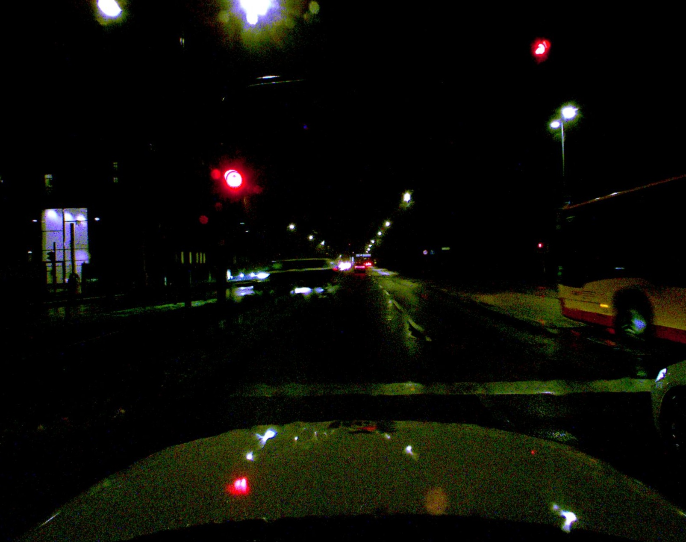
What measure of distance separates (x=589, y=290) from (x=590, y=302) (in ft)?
0.88

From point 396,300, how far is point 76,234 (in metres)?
24.4

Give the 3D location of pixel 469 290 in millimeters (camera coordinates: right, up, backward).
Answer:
(6517, -952, -20916)

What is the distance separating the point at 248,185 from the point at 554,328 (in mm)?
7418

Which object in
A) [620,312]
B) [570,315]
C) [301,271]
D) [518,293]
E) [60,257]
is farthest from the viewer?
[60,257]

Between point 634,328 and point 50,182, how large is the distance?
169ft

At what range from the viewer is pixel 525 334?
860cm

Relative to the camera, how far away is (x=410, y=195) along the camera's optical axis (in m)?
52.7

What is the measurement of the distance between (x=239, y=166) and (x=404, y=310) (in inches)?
283

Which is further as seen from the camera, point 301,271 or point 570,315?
point 301,271

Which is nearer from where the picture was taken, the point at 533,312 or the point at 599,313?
the point at 599,313

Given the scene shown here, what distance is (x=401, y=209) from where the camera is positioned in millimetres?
57426

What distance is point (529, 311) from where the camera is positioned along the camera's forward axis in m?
12.6

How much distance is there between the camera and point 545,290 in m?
18.9

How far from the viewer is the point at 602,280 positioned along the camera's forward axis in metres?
7.99

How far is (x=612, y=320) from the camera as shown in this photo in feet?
25.5

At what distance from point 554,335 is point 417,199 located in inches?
1940

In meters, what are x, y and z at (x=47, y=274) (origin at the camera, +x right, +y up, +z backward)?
(-23.01, -0.25, -33.42)

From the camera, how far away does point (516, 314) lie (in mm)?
11861

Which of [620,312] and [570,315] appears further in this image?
[570,315]

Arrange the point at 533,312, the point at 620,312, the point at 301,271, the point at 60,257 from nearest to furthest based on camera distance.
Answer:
the point at 620,312, the point at 533,312, the point at 301,271, the point at 60,257

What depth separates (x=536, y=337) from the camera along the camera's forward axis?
325 inches

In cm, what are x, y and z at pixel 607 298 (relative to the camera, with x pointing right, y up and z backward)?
(517, -52, -790)
